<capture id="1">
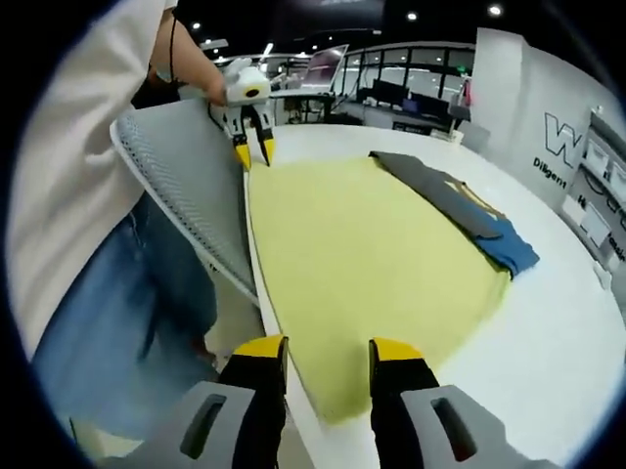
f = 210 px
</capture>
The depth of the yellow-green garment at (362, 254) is 19.6 cm.
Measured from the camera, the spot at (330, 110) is 89.6 cm away.
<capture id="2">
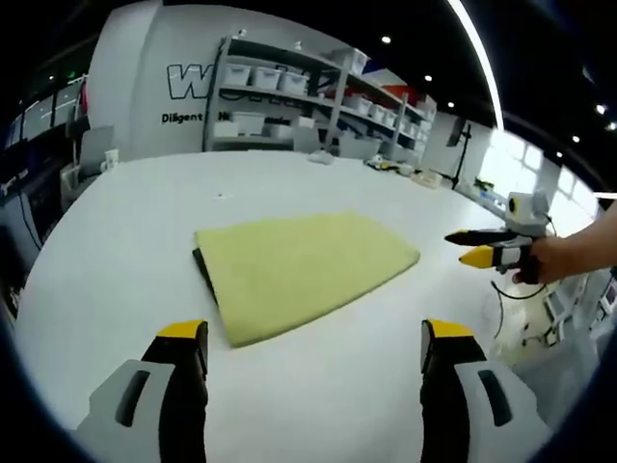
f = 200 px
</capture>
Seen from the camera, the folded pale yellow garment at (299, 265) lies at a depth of 29.3 cm.
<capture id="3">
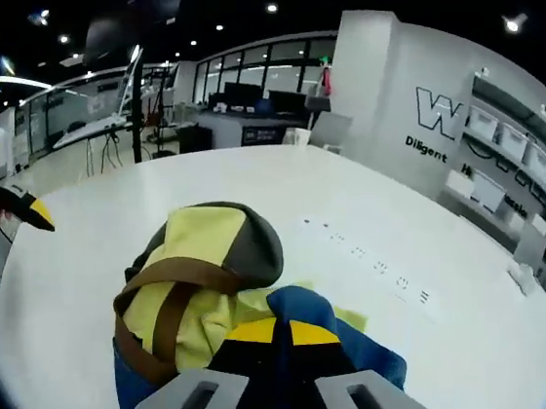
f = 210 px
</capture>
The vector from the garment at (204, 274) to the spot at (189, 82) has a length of 723.2 cm.
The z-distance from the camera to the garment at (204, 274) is 13.8 cm.
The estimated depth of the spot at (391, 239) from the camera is 33.9 cm.
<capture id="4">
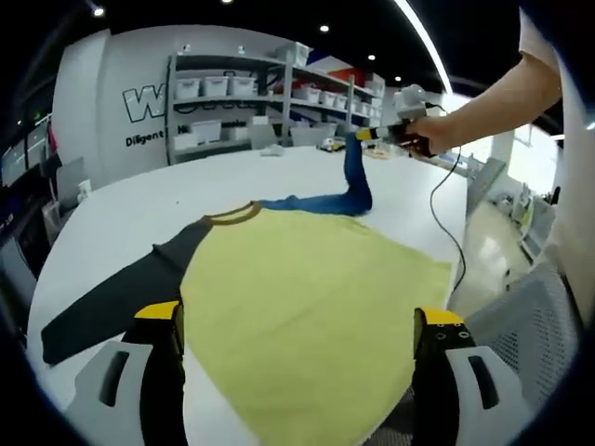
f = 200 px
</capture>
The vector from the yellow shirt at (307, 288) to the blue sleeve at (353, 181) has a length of 30.2 cm.
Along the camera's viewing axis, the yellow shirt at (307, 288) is 24.8 cm out.
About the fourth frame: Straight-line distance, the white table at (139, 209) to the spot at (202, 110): 241.5 cm.
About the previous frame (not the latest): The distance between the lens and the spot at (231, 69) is 462.0 cm.
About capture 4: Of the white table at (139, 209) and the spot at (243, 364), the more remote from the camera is the white table at (139, 209).
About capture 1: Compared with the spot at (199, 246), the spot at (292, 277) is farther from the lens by 3.0 cm.
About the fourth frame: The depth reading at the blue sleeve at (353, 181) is 45.6 cm.
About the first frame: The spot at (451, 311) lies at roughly 15.1 cm from the camera.
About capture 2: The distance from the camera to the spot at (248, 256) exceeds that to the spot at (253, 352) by 11.9 cm.
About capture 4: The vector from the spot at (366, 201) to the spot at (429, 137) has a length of 22.0 cm.
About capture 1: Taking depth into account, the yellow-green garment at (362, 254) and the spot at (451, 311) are 10.1 cm apart.
